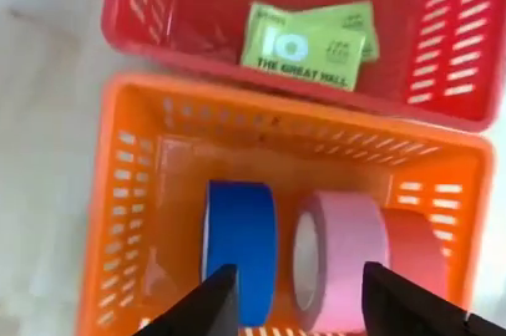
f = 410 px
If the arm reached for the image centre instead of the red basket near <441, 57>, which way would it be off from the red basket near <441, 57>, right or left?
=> left
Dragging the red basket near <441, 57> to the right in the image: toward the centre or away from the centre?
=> away from the centre
